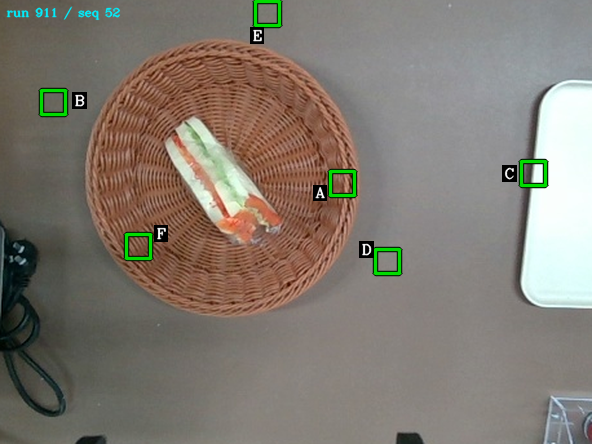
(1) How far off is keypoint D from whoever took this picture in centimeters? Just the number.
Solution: 60.1
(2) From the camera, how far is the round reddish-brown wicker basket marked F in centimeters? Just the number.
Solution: 58.1
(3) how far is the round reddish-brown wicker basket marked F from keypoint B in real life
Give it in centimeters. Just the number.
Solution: 19.5
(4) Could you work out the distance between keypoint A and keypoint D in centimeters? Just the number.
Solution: 11.9
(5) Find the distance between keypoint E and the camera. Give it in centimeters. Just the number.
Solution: 56.8
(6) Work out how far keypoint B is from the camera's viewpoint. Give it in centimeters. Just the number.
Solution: 59.7
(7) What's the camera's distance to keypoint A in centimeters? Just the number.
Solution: 54.9
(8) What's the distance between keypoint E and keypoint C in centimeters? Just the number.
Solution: 35.6
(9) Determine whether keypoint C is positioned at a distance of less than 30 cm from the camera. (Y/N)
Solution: N
